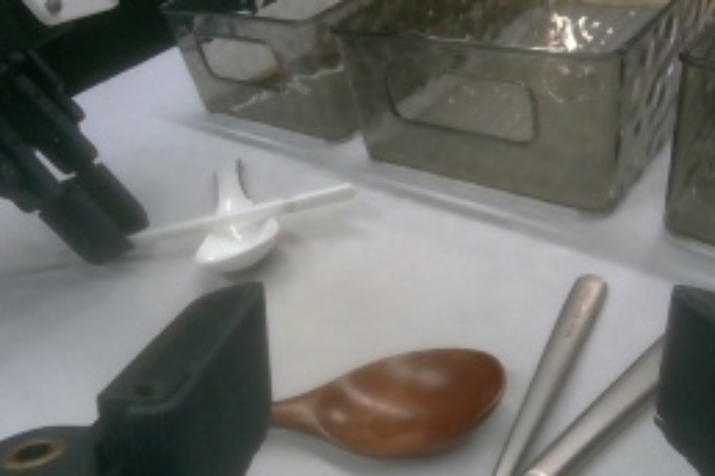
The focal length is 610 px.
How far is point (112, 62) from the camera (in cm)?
60.7
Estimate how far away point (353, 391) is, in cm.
20.4
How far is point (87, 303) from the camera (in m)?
0.30
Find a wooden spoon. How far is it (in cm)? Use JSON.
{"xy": [394, 410], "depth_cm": 19.6}
